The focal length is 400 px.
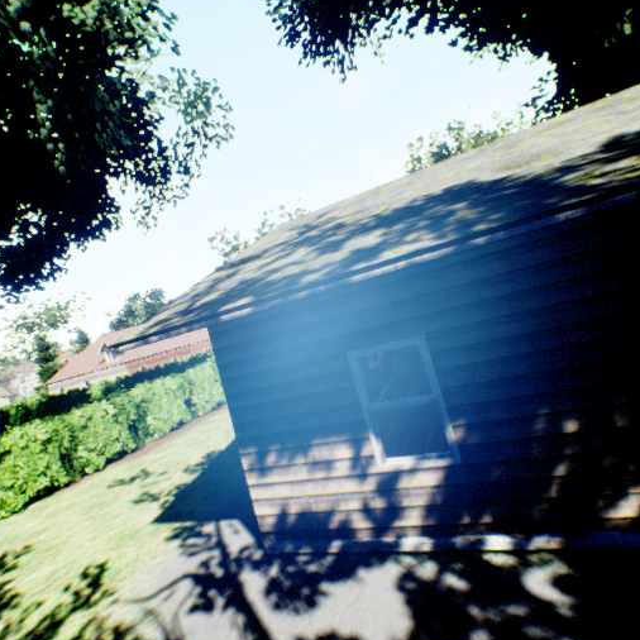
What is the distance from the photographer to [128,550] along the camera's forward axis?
7.56 metres

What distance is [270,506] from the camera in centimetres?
619

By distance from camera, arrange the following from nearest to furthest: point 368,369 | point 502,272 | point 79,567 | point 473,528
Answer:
point 502,272 < point 473,528 < point 79,567 < point 368,369

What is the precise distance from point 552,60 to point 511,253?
728 inches

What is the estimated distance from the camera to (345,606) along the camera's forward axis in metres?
4.85

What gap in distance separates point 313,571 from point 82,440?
1128 centimetres

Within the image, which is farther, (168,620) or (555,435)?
(168,620)

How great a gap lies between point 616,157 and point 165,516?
9.57 meters

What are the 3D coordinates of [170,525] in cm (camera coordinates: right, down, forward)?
(-298, 403, 816)

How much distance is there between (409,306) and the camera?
5112 millimetres

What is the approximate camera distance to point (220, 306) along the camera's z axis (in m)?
4.70

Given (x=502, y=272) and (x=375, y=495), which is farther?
(x=375, y=495)

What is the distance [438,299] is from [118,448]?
1358 cm

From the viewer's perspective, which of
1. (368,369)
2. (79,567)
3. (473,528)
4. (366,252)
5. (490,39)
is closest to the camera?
(366,252)

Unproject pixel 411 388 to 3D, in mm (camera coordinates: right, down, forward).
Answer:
(2866, 2133, 13186)

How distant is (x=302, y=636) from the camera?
458cm

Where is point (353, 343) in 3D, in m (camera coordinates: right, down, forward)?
(0.43, 0.29, 5.42)

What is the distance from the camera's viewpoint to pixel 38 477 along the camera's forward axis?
12.0 m

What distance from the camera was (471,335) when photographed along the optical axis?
4.91 metres

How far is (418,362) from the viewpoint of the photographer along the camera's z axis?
15.2 metres

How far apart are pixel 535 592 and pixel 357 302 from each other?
11.5ft

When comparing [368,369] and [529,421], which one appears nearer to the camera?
[529,421]

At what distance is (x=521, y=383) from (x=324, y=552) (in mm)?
3587
